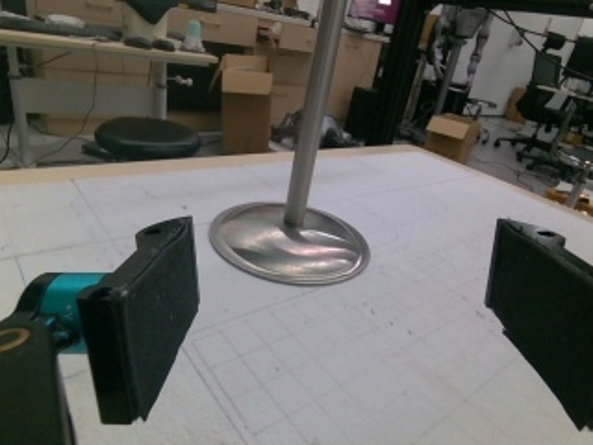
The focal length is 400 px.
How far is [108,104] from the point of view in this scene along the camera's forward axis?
1.772 m

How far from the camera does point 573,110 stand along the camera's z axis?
3.317 m

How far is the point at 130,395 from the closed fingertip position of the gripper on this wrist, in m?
0.064

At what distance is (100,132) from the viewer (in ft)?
3.840

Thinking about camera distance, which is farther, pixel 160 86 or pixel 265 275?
pixel 160 86

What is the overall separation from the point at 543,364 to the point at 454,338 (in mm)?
222

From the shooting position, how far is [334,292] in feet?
1.017

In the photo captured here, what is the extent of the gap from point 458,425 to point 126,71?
2.086 m

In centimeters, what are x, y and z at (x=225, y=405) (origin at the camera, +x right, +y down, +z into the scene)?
(-3.6, 9.4, 20.6)

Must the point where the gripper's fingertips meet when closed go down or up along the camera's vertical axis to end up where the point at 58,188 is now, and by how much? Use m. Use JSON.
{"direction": "up", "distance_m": 0.039}

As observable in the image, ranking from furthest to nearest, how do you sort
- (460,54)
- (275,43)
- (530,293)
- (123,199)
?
(460,54)
(275,43)
(123,199)
(530,293)

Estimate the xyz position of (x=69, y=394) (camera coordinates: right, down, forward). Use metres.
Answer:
(-0.111, 0.084, 0.197)

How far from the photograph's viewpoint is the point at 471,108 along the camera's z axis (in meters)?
3.803

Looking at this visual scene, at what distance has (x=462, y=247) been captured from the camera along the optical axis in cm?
42.2

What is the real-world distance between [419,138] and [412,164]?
292.3cm

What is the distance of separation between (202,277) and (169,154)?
94.9 centimetres

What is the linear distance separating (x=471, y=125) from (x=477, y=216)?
252.9 centimetres

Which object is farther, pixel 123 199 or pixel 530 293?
pixel 123 199

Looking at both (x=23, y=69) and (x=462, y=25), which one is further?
(x=462, y=25)

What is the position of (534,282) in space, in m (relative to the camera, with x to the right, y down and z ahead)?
(0.049, 0.012, 0.081)

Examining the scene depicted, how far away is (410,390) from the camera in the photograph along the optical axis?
0.234 meters

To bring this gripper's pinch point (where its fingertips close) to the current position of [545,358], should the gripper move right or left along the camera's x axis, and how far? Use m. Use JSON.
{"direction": "right", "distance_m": 0.037}

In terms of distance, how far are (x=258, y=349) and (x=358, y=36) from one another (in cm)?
309.6

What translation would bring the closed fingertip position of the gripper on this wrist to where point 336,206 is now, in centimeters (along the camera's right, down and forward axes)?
(3.3, -2.4, 34.8)

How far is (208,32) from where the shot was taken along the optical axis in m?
2.230

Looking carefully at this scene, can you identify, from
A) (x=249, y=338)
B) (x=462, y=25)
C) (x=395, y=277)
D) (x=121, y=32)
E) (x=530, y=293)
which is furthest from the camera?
(x=462, y=25)

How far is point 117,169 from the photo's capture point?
1.488ft
